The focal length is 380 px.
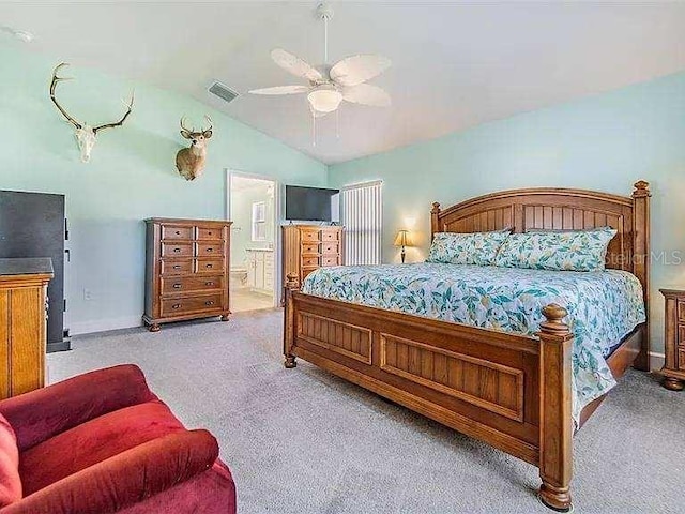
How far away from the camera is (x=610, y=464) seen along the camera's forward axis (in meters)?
1.96

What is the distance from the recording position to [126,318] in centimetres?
506

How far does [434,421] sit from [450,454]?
15.2 inches

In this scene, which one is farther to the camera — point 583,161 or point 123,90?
point 123,90

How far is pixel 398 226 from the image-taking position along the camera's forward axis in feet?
19.3

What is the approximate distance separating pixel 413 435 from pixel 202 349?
258 cm

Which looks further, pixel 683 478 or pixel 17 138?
pixel 17 138

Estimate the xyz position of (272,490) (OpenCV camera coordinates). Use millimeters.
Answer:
(-326, 1089, 1765)

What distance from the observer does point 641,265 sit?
11.3 ft

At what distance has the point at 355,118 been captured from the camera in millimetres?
5164

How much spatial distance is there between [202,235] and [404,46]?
3.41 m

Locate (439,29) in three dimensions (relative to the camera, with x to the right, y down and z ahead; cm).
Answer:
(84, -196, 327)

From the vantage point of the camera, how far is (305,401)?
8.95ft

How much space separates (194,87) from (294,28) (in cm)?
213

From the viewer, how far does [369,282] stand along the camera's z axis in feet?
9.22

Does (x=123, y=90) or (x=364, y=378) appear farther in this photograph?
(x=123, y=90)

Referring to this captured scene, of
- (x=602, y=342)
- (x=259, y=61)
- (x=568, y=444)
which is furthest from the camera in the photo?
(x=259, y=61)

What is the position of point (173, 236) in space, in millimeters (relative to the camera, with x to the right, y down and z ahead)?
(-2193, -271, 4930)

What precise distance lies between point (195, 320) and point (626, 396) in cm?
494

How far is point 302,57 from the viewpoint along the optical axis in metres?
4.01

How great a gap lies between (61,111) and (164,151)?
3.96ft

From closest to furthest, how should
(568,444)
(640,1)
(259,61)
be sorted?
(568,444)
(640,1)
(259,61)

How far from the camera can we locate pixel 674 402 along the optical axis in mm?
2730
